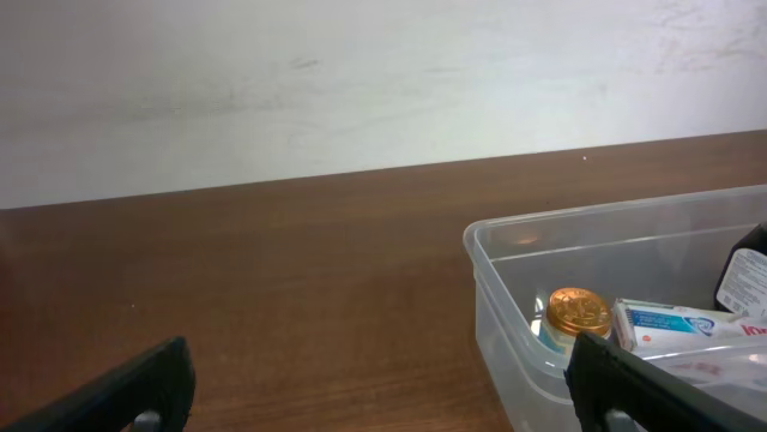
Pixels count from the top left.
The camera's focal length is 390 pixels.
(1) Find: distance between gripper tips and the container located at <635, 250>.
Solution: 29.3cm.
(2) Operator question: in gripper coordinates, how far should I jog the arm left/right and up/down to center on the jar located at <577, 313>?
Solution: 12.9cm to the right; 10.0cm down.
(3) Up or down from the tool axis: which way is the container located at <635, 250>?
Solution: Down.
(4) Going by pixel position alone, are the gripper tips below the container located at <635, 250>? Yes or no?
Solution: Yes.
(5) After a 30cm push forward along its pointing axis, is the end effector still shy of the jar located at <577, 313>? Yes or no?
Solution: No.
